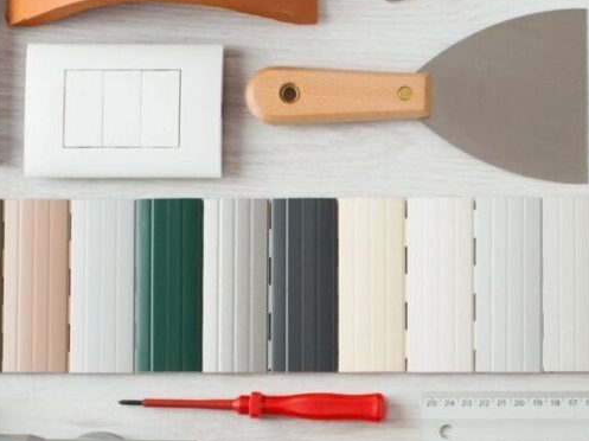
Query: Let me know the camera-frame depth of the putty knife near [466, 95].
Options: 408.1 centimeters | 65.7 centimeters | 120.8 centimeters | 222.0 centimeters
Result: 120.8 centimeters
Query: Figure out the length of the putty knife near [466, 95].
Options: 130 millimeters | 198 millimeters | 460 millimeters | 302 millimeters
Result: 198 millimeters
